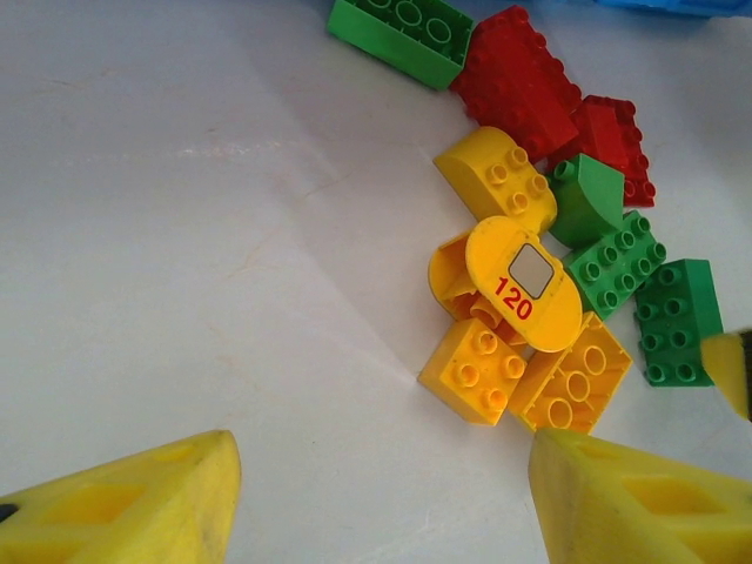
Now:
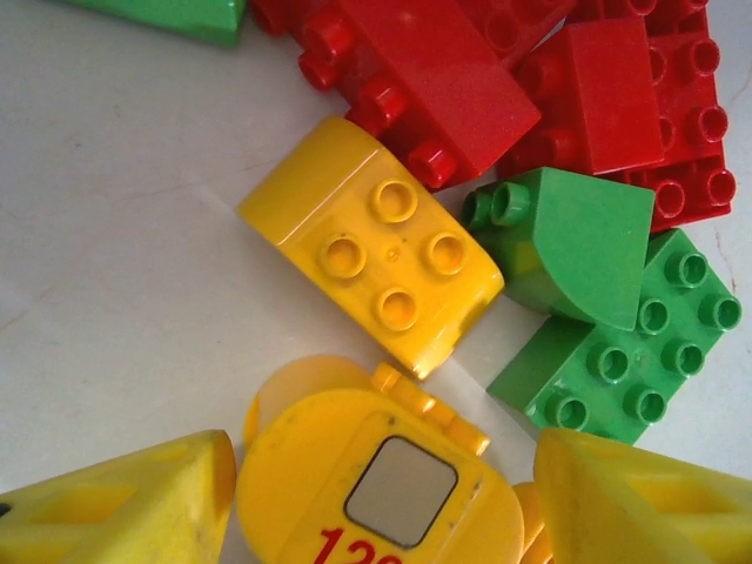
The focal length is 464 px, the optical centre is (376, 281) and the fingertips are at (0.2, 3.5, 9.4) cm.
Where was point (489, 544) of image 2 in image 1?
[568, 311]
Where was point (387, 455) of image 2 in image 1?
[525, 251]
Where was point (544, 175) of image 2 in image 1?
[581, 157]
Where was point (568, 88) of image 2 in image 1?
[586, 128]
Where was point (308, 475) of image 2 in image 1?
[494, 249]
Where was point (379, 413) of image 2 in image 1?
[521, 232]
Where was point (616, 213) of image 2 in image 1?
[611, 178]
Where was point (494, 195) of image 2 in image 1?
[555, 168]
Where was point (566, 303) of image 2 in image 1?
[590, 218]
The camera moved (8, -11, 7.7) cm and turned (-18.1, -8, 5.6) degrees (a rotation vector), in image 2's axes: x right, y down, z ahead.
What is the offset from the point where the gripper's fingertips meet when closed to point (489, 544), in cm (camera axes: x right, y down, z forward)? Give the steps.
In image 1: (568, 311)
Lens distortion: small
Corrected for the turn = (568, 311) rotated by (18.1, 8, -5.6) degrees = (653, 134)
Shift in y = 134 - 544 = -410 px
Pixels from centre = 134 - 281 = -147 px
Depth = (focal length × move down - pixels from centre × move ahead) / shift = (464 × (-11) - (-147) × 7.7) / (-410) = (-5104 - (-1131.9)) / (-410) = -3972.1 / (-410) = 9.7 cm
Right of the camera = (x - centre x) × depth / focal length = (489 - 376) × 9.7 / 464 = 2.4 cm
Down from the camera = (y - centre y) × depth / focal length = (544 - 281) × 9.7 / 464 = 5.5 cm
Offset = (right, down, depth) - fingertips = (2.4, 5.5, 9.7) - (0.2, 3.5, 9.4) = (2.2, 2.0, 0.3) cm
Would closing now pinch that exact spot? no
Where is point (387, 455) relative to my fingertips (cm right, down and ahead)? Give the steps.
In image 1: (525, 251)
Lens distortion: small
Corrected for the turn = (525, 251) rotated by (18.1, 8, -5.6) degrees = (605, 68)
Shift in y = 68 - 455 = -387 px
Pixels from centre = 68 - 281 = -213 px
Depth = (focal length × move down - pixels from centre × move ahead) / shift = (464 × (-11) - (-213) × 7.7) / (-387) = (-5104 - (-1640.1)) / (-387) = -3463.9 / (-387) = 9.0 cm
Right of the camera = (x - centre x) × depth / focal length = (387 - 376) × 9.0 / 464 = 0.2 cm
Down from the camera = (y - centre y) × depth / focal length = (455 - 281) × 9.0 / 464 = 3.4 cm
Offset = (right, down, depth) - fingertips = (0.2, 3.4, 9.0) - (0.2, 3.5, 9.4) = (0.0, -0.1, -0.4) cm
Would closing now pinch that exact spot? yes
